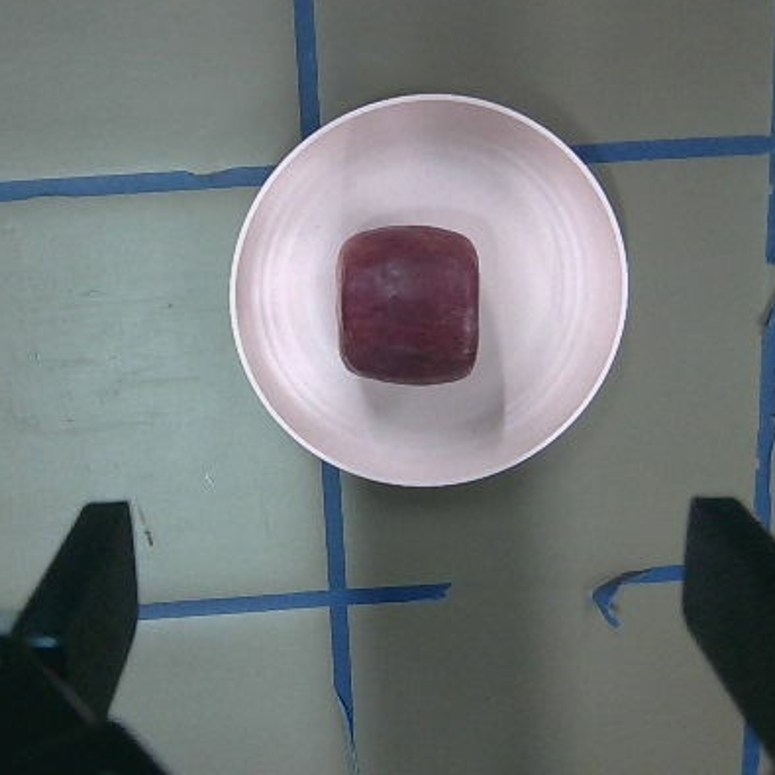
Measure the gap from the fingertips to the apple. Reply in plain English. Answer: Right now, the apple is 24.2 centimeters from the gripper tips.
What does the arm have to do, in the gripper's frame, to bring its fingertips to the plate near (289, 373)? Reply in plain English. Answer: In the gripper frame, the offset from the fingertips to the plate near (289, 373) is 4.5 centimeters to the left, 6.3 centimeters down and 30.5 centimeters forward.
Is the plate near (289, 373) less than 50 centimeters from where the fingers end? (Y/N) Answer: Y
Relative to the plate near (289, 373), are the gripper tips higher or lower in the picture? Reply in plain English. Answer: In the picture, the gripper tips appear lower than the plate near (289, 373).
